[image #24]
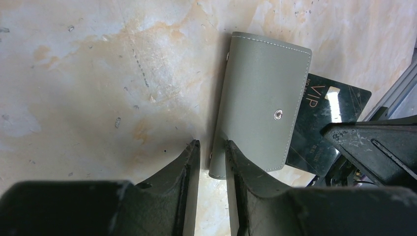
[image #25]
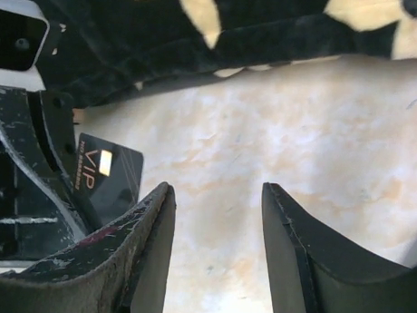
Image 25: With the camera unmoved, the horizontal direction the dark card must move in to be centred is right.
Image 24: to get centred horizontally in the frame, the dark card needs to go left.
